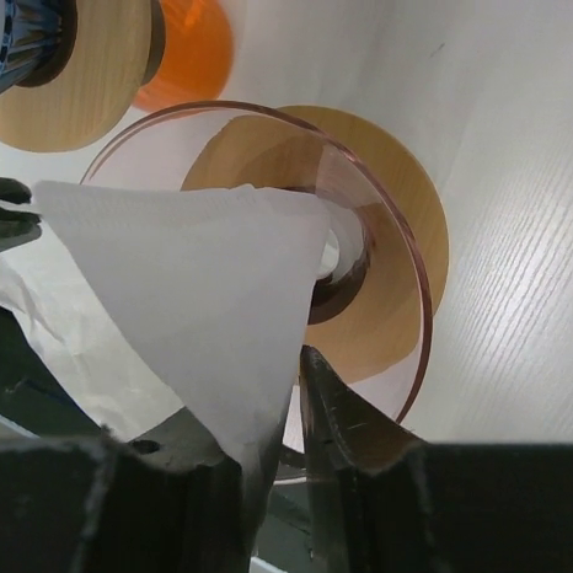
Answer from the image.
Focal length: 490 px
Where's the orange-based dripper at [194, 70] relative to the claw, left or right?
Horizontally, the orange-based dripper at [194, 70] is offset from the gripper to the left.

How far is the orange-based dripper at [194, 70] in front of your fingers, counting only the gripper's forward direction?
The fingertips would draw even with the orange-based dripper at [194, 70] after a forward move of 8.2 inches.

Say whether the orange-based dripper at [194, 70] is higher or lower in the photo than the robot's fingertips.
In the photo, the orange-based dripper at [194, 70] appears higher than the robot's fingertips.

